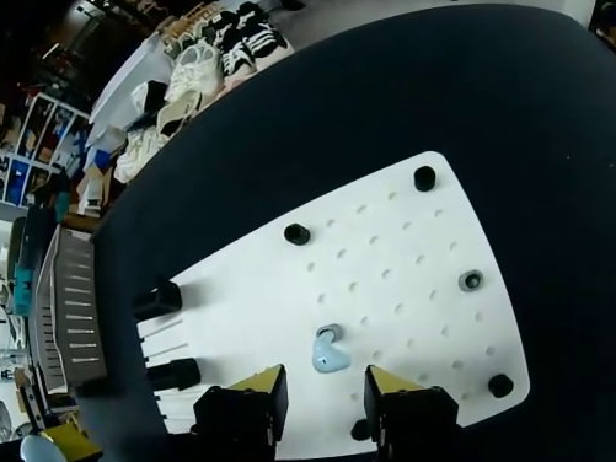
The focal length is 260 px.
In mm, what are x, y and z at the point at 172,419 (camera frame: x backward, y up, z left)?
(-172, -170, 134)

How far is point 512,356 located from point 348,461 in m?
0.121

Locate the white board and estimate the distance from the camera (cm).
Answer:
(406, 281), 12.9 cm

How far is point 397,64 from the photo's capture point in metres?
0.177

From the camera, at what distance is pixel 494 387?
88 mm

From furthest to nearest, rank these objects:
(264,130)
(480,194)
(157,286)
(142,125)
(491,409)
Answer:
(142,125)
(264,130)
(157,286)
(480,194)
(491,409)

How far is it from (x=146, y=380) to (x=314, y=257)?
234 mm

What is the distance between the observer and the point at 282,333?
149 millimetres

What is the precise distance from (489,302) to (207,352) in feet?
0.627

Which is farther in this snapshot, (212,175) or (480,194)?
(212,175)

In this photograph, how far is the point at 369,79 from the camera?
182mm

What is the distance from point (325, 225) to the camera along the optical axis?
0.510 feet

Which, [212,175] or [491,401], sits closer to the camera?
[491,401]

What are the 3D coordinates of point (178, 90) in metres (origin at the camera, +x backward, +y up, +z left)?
(-0.632, 0.438, 0.389)

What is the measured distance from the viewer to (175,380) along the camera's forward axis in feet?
0.479

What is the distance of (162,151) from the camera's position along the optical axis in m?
0.279

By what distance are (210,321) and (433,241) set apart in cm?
15.9

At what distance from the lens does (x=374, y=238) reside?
141 mm
